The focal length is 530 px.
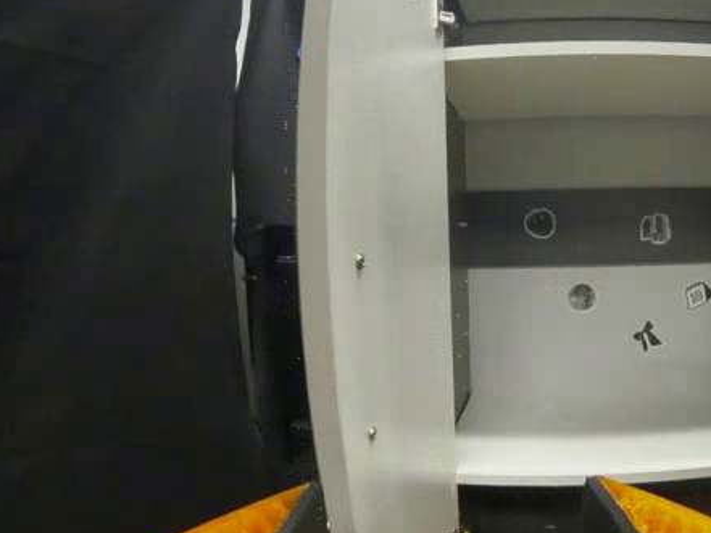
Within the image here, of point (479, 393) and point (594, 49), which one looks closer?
point (594, 49)

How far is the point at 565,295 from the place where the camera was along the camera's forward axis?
2.109 feet

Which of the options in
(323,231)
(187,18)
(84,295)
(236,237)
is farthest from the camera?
(236,237)

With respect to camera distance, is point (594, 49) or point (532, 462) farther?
point (532, 462)

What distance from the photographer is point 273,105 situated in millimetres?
1086

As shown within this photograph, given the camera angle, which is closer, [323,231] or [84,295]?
[323,231]

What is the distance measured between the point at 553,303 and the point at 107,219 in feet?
2.447

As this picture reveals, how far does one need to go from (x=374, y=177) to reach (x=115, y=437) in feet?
2.759

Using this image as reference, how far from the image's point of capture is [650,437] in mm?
463

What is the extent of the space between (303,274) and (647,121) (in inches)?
23.47

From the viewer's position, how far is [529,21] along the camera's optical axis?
2.030 ft

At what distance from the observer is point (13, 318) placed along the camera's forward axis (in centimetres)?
68.8

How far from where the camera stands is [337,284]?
0.216 metres

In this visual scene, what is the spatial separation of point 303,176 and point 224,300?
0.917 meters

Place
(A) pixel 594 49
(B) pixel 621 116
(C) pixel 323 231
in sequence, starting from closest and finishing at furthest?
(C) pixel 323 231 < (A) pixel 594 49 < (B) pixel 621 116

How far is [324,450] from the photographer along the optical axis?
212 millimetres

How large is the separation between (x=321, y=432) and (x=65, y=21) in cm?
88.2

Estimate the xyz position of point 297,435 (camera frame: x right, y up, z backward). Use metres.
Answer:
(-0.145, -0.437, -1.125)

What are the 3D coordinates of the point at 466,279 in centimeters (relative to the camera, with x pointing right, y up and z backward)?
(14.9, -2.0, -68.1)

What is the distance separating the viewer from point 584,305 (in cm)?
63.5

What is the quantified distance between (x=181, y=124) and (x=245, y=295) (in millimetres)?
441

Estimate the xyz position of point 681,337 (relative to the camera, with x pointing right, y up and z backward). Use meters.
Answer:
(0.438, -0.114, -0.593)

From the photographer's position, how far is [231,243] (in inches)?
43.07
